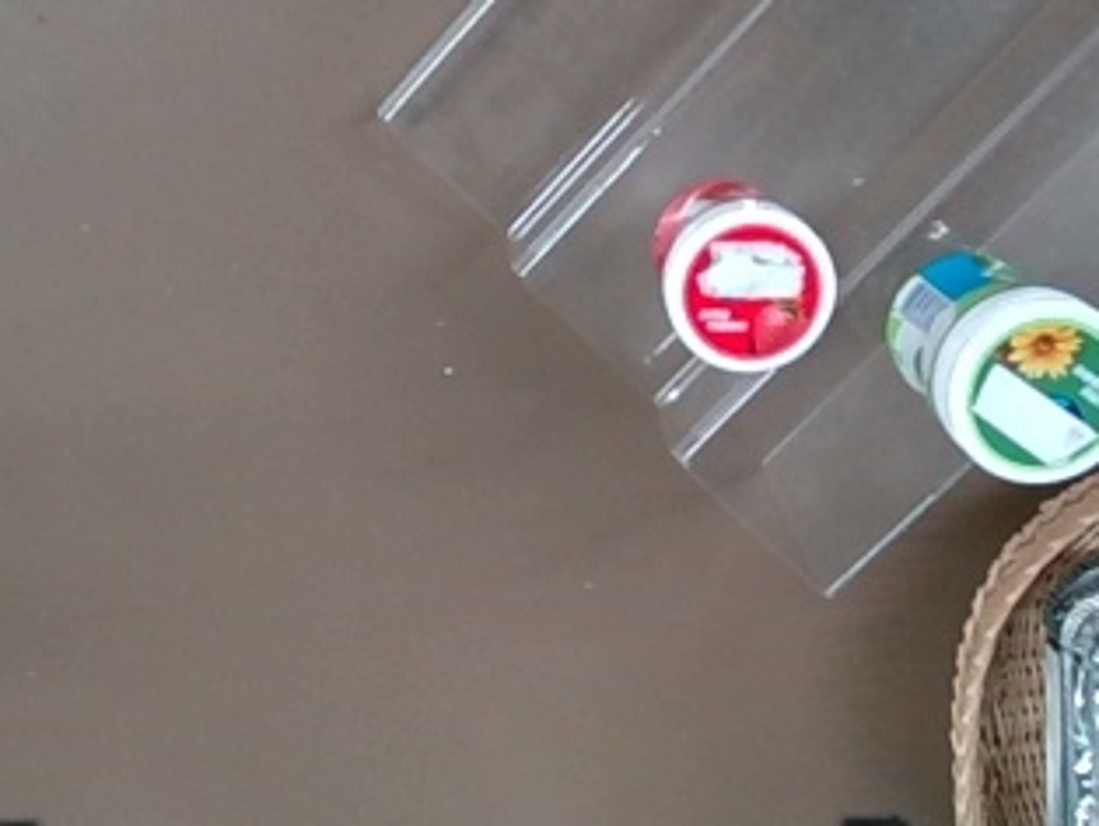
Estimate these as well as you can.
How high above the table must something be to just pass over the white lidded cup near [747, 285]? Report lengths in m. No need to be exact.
0.17 m.

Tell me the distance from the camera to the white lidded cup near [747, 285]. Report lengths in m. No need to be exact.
0.43 m.

